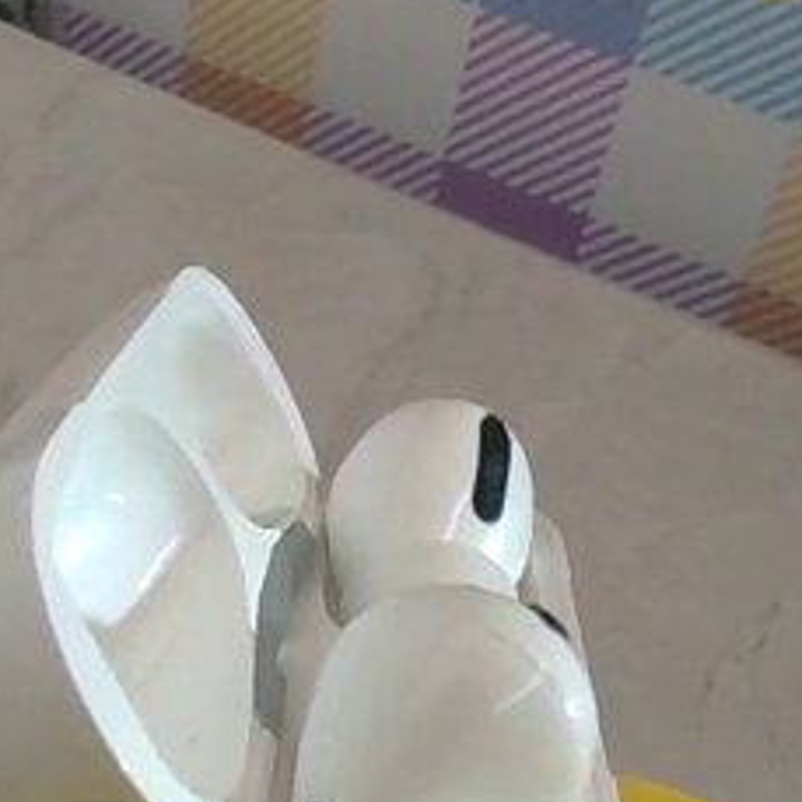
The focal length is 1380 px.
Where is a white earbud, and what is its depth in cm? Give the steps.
Position in the image: (446, 751)
Opposite edges: (299, 756), (593, 756)
Size in pixels = 593 - 299 = 294 px
Actual size ~ 1.4 cm
Distance from the camera = focal length * actual size / size in pixels = 1380 * 1.4 / 294 = 6.6 cm
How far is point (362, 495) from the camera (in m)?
0.09
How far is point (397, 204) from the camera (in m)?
0.69
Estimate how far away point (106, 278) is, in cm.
58.8
